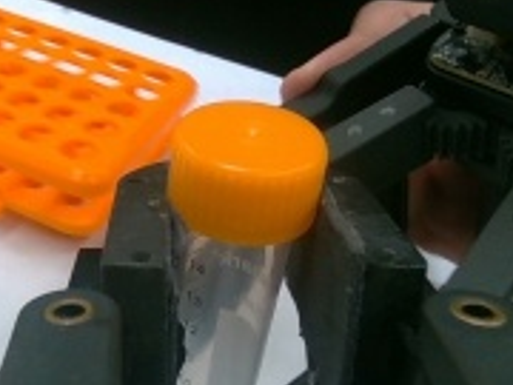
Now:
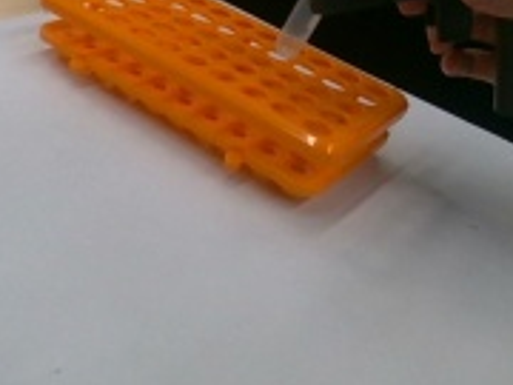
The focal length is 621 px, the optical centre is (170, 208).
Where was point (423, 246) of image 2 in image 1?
hidden
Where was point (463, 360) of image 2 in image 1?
out of view
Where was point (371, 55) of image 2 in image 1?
out of view
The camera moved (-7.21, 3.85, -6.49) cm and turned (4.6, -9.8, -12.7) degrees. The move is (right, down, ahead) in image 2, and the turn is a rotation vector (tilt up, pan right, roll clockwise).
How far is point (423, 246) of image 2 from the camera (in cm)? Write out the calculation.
Match in image 1: hidden, so can't triangulate
Depth by eye ≈ 36.9 cm
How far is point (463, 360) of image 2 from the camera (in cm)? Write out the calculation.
Match in image 1: out of view, so can't triangulate
Depth by eye ≈ 30.1 cm
